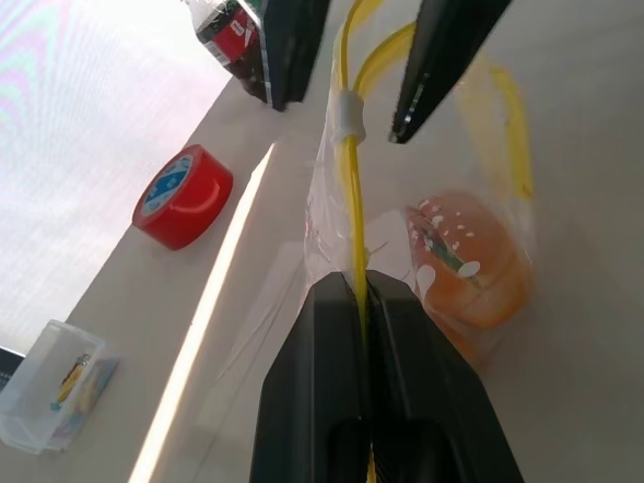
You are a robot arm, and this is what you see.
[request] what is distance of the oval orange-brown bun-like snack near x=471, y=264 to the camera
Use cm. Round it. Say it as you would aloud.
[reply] Sixteen centimetres.
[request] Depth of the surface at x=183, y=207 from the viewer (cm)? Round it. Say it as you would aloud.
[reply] Forty-four centimetres.
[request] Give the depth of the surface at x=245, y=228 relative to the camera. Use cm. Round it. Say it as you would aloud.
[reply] Thirty-nine centimetres.
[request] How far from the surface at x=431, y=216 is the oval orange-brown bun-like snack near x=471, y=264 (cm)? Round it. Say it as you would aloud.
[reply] Three centimetres.
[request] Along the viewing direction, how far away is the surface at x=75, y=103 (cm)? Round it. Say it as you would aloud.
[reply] Seventy-six centimetres.
